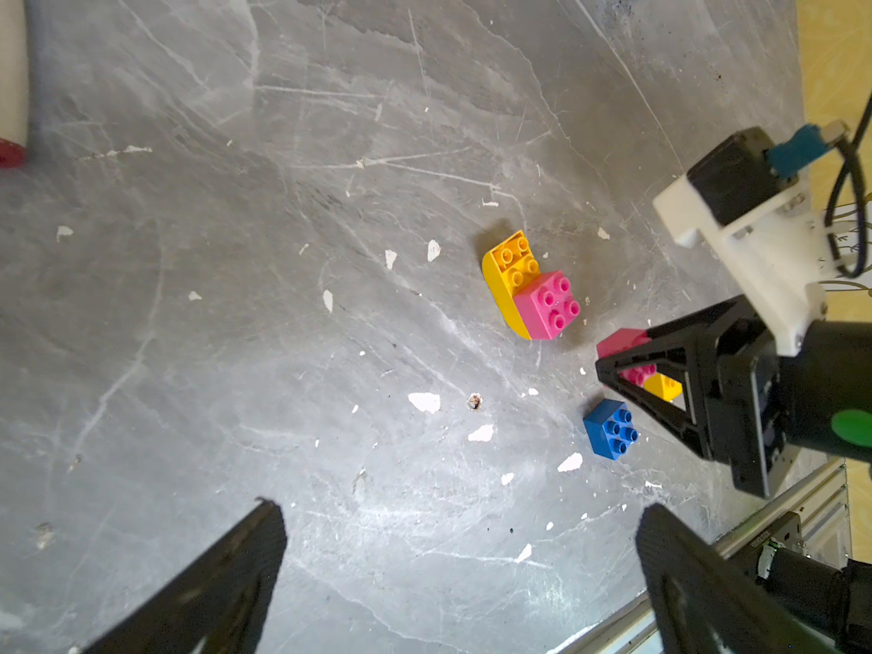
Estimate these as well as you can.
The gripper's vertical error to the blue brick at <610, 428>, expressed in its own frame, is 4 inches down.
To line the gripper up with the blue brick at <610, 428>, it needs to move 5 inches to the right.
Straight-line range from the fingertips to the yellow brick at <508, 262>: 7 inches.
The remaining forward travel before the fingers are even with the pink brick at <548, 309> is 6 inches.
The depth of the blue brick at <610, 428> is 11 inches.
